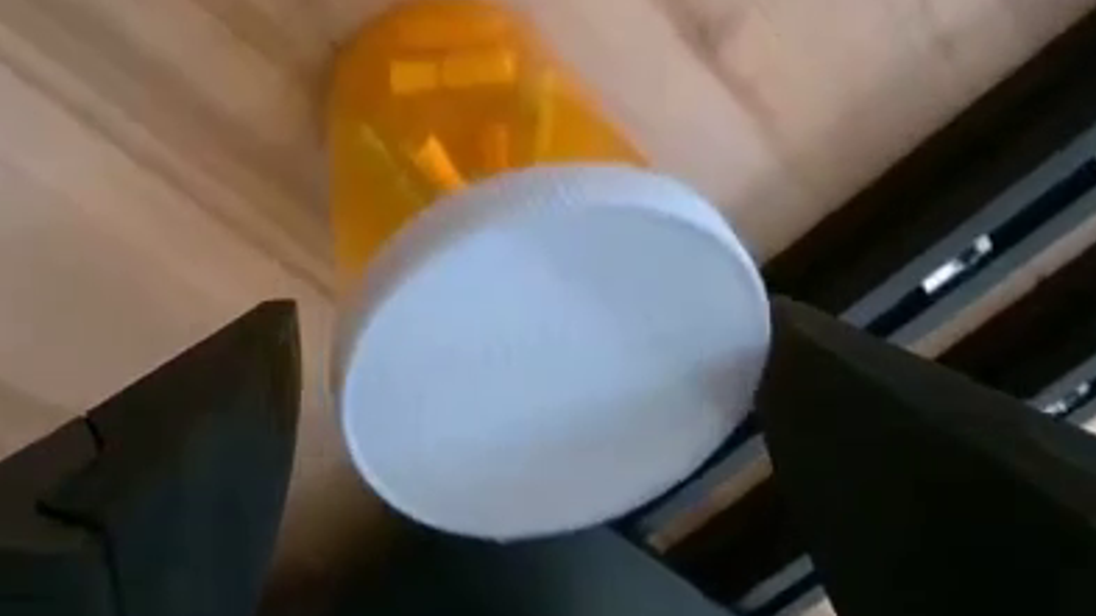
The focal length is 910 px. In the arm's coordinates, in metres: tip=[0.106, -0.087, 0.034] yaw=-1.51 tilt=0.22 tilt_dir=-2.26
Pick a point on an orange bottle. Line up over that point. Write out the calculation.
Orange bottle: at (503, 305)
Where the gripper would land: (542, 332)
Gap right in the image ≈ -0.009 m
Gap up in the image ≈ 0.019 m
Image right, in the arm's axes = (cos(yaw), sin(yaw)) = (cos(-1.51), sin(-1.51)) = (0.061, -0.998)
Image up, in the arm's axes = (-sin(yaw), cos(yaw)) = (0.998, 0.061)
Move = gap right × image right + gap up × image up = -0.009 × (0.061, -0.998) + 0.019 × (0.998, 0.061) = (0.018, 0.010) m
Goal = tip + move = (0.106, -0.087) + (0.018, 0.010) = (0.124, -0.077) m
Length of the move = √(0.018² + 0.010²) = 0.021 m
Already lined up (within 0.02 m)? 0.021 ≥ 0.02, so no
